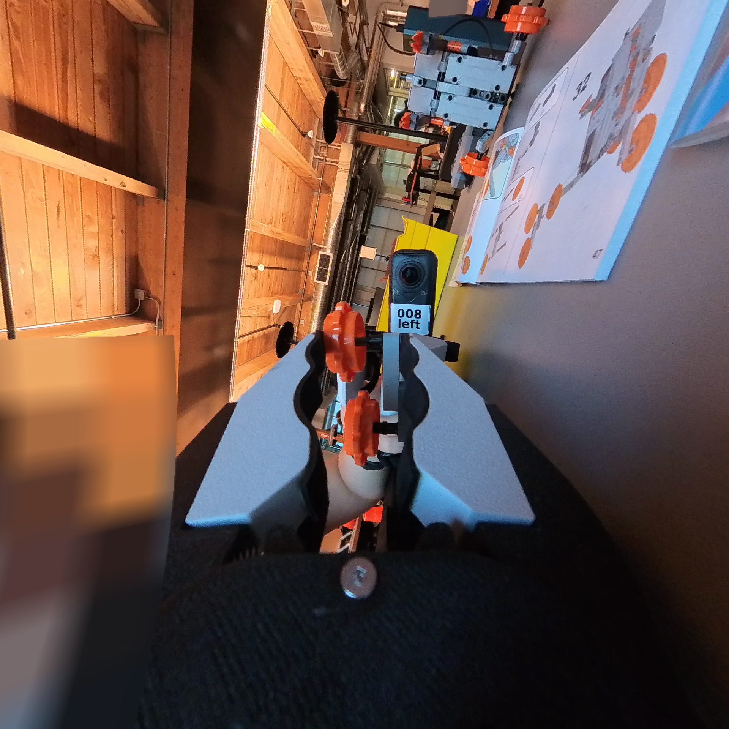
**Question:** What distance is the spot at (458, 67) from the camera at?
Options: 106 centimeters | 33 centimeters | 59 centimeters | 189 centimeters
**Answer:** 33 centimeters

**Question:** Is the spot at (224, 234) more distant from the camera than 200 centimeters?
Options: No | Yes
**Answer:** Yes

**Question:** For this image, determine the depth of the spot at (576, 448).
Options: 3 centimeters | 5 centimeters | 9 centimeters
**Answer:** 9 centimeters

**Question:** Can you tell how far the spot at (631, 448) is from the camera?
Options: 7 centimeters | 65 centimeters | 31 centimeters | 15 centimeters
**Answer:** 7 centimeters

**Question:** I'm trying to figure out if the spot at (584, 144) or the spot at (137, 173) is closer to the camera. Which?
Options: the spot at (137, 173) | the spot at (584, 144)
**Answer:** the spot at (584, 144)

